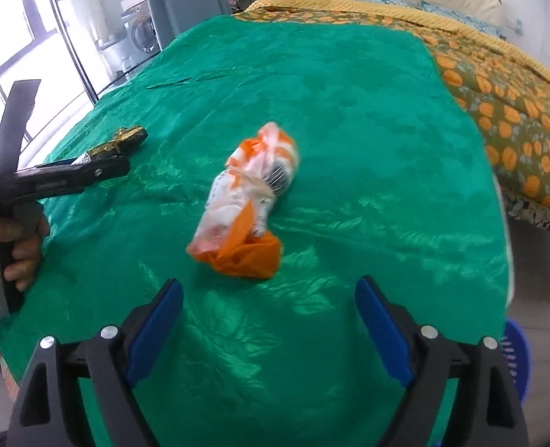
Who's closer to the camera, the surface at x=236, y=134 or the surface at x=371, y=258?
surface at x=371, y=258

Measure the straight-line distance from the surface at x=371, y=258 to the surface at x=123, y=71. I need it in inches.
123.9

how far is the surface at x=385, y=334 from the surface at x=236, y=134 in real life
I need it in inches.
8.1

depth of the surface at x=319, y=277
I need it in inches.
5.2

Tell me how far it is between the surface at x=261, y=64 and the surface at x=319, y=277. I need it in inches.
14.0

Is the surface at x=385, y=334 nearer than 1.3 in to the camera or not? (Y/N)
N

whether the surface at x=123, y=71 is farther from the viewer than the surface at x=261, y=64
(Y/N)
Y

